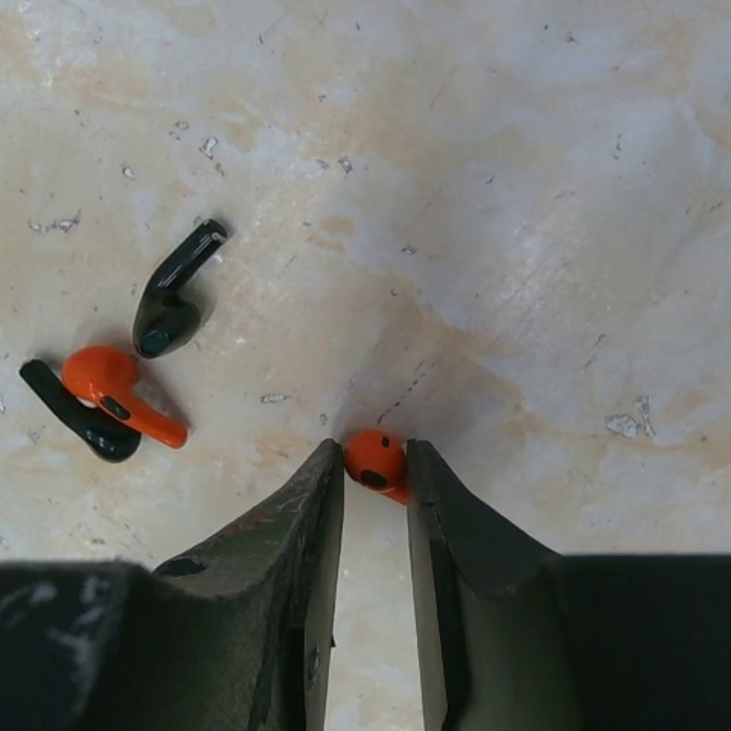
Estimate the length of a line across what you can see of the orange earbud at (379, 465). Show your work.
True size ≈ 1.3 cm
Endpoints: (370, 487), (393, 438)
Apparent size = √((393 − 370)² + (487 − 438)²) = 54 px
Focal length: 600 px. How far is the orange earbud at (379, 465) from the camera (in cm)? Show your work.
Depth = focal length × true size / apparent size = 600 × 1.3 / 54 = 14.4 cm
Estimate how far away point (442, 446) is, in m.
0.150
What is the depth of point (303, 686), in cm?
7.1
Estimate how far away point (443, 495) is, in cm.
10.3
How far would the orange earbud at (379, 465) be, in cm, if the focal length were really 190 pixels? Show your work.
Depth = focal length × true size / apparent size = 190 × 1.3 / 54 = 4.6 cm
